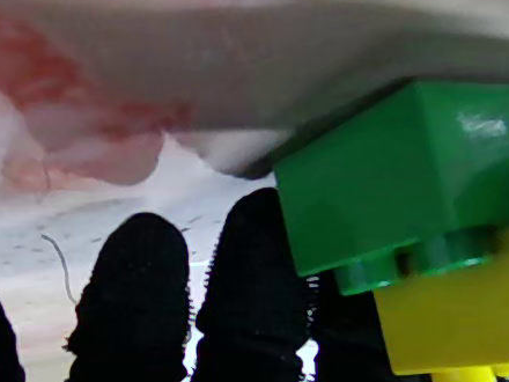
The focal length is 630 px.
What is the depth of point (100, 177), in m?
0.093
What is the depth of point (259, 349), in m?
0.104
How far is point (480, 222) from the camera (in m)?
0.075
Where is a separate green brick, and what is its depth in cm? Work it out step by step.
Position in the image: (436, 164)
Opposite edges: (407, 85), (453, 266)
Span in the image = sqrt((453 - 407)**2 + (266 - 85)**2) = 187 px
Physical span ~ 2.2 cm
Depth = focal length * physical span / span in the image = 630 * 2.2 / 187 = 7.4 cm
